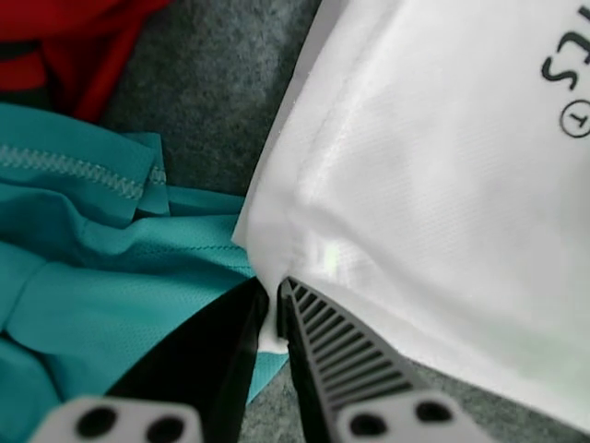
deeper of pixel [233, 229] and pixel [364, 414] - pixel [233, 229]
pixel [240, 357] range from camera - 9.8 cm
real distance pixel [364, 414] to pixel [246, 137] - 9.3 cm
lens-to-pixel [100, 197] distance - 13.2 cm
